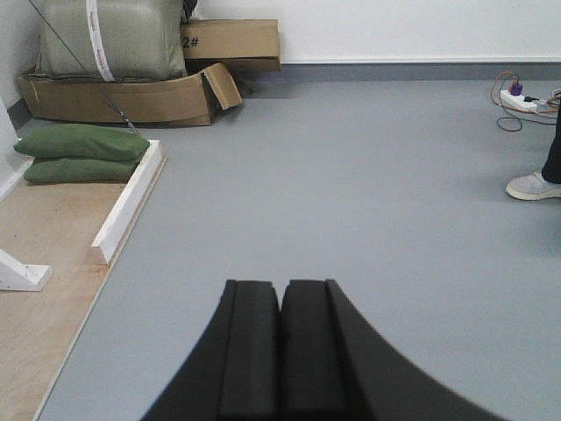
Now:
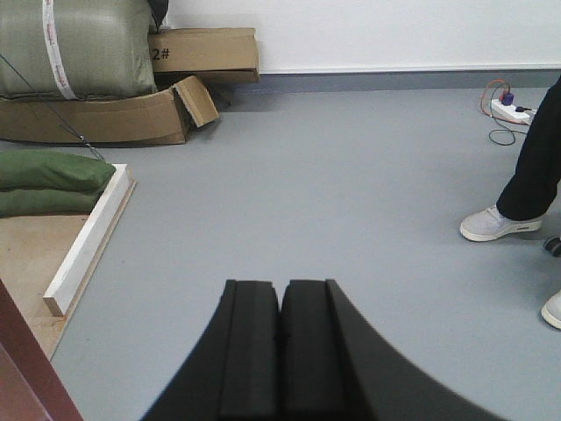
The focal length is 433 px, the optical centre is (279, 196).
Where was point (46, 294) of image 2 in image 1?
[93, 244]
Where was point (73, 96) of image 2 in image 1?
[111, 78]
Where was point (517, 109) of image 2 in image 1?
[525, 99]
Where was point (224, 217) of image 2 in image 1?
[247, 189]
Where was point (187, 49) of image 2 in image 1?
[214, 38]
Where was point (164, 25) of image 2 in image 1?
[193, 16]
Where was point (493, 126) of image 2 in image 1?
[502, 114]
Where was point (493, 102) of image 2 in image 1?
[503, 92]
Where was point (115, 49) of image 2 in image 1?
[151, 36]
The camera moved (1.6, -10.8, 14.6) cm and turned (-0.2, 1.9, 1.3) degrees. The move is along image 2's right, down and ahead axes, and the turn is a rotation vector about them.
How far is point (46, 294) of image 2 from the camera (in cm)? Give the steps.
In image 1: (93, 244)
Lens distortion: small
Corrected for the turn = (93, 244) rotated by (0.2, -1.9, -1.3) degrees = (77, 248)
Shift in y = 248 − 294 = -46 px
Pixels from centre = 248 − 196 = 52 px
Depth = (focal length × move down − pixels from centre × move ahead) ÷ shift = (433 × (-10.8) − 52 × 14.6) ÷ (-46) = (-4676.4 − 759.2) ÷ (-46) = -5435.6 ÷ (-46) = 118.2 cm
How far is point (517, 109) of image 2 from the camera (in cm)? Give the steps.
In image 1: (525, 99)
Lens distortion: small
Corrected for the turn = (525, 99) rotated by (0.2, -1.9, -1.3) degrees = (504, 94)
Shift in y = 94 − 109 = -15 px
Pixels from centre = 94 − 196 = -102 px
Depth = (focal length × move down − pixels from centre × move ahead) ÷ shift = (433 × (-10.8) − (-102) × 14.6) ÷ (-15) = (-4676.4 − (-1489.2)) ÷ (-15) = -3187.2 ÷ (-15) = 212.5 cm
